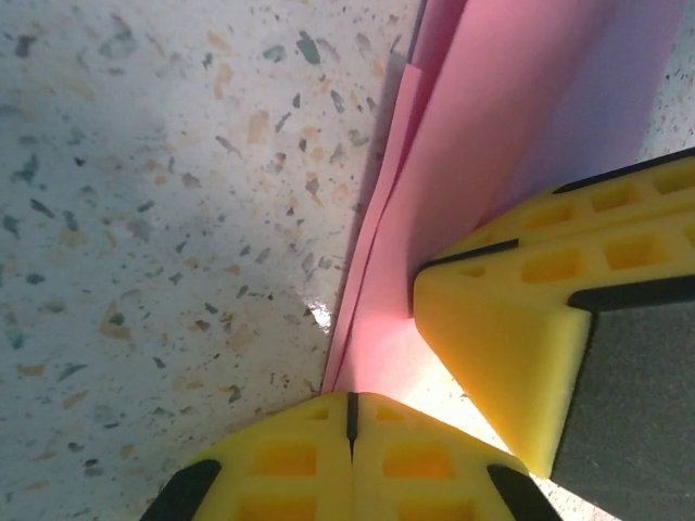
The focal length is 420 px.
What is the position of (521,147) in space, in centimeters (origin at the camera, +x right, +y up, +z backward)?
(4.2, 2.7, -10.0)

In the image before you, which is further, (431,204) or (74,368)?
(431,204)

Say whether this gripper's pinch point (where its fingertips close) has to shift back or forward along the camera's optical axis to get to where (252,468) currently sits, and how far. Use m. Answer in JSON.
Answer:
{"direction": "back", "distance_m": 0.030}

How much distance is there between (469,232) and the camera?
0.323 feet

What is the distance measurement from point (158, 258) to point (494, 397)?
0.06 meters

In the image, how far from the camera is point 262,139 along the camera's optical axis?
67 mm

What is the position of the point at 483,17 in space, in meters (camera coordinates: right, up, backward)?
(0.027, 0.048, -0.083)

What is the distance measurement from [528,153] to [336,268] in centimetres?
5.8

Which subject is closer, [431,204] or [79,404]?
[79,404]

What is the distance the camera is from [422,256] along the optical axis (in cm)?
9.3

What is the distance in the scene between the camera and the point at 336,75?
0.07 meters

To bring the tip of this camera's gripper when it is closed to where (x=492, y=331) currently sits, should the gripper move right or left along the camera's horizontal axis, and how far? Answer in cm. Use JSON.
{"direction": "right", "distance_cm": 2.3}

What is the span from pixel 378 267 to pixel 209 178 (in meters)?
0.04

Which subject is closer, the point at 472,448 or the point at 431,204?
the point at 472,448

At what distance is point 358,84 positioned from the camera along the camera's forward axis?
0.07 metres

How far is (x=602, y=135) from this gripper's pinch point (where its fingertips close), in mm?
103

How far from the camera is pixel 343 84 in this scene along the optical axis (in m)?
0.07

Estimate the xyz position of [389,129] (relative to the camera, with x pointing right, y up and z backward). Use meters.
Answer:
(0.008, 0.025, -0.079)

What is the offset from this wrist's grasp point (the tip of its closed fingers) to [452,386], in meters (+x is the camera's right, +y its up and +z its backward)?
(0.027, 0.000, -0.021)

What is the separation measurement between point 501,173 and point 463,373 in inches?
1.87

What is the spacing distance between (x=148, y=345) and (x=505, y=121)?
0.09 m

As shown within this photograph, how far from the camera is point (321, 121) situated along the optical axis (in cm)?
7.2

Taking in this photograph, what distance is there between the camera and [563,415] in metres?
0.07

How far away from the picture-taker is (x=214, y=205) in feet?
0.22

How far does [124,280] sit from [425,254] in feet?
0.19
